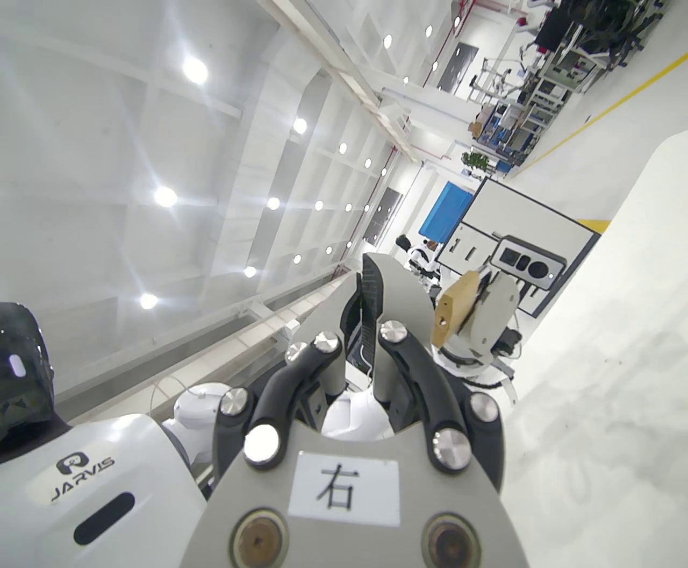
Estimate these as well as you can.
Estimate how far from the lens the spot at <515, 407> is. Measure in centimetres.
Approximately 43.8 cm
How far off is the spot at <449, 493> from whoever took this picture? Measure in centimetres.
Approximately 5.7 cm
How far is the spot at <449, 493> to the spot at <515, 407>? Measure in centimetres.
Approximately 51.0 cm
